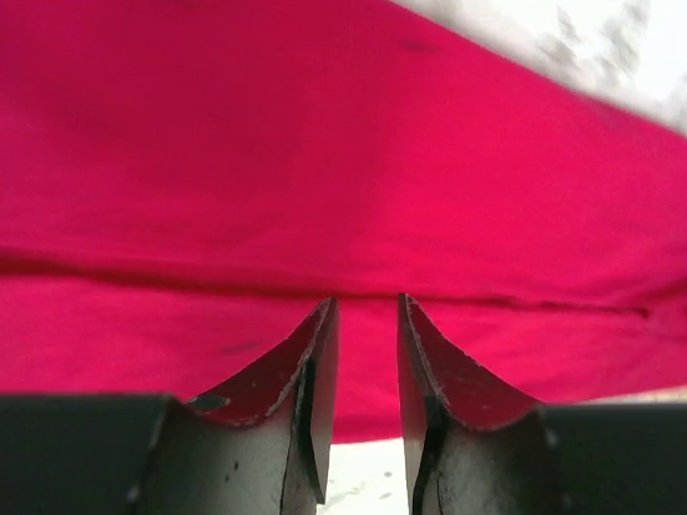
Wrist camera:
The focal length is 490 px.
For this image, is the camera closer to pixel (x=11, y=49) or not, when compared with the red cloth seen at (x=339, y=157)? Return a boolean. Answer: True
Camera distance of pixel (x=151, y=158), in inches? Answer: About 6.4 inches.
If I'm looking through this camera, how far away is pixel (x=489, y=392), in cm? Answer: About 7.7 centimetres.
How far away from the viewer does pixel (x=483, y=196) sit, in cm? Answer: About 22.7 centimetres.
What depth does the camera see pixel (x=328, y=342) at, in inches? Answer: About 4.7 inches.
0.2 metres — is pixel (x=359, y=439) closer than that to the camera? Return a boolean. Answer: False
